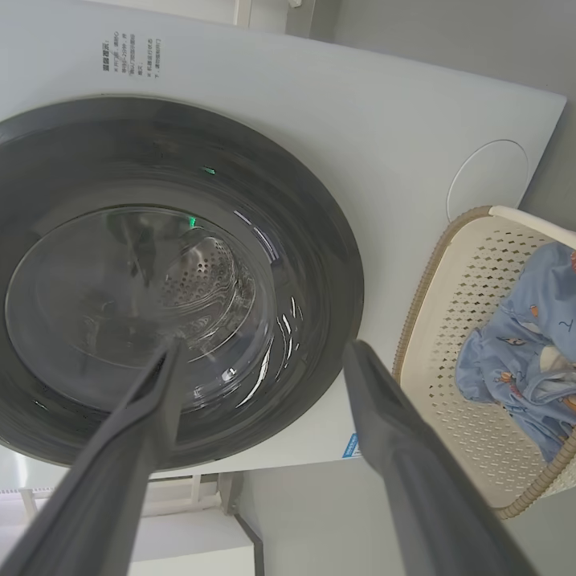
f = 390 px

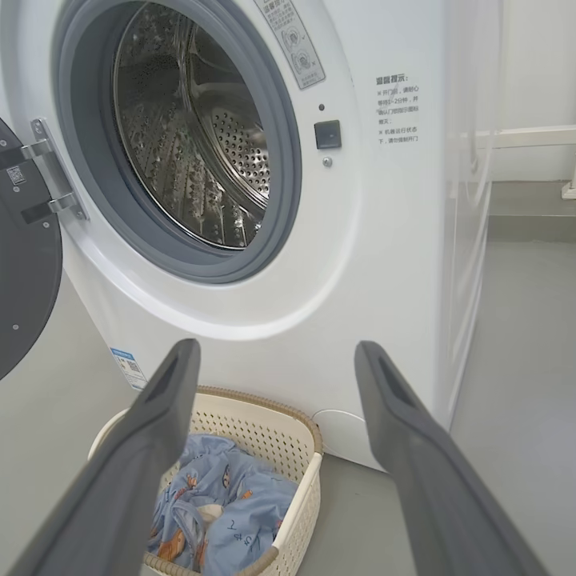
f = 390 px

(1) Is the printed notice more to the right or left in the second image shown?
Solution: right
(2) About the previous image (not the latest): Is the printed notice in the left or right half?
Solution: left
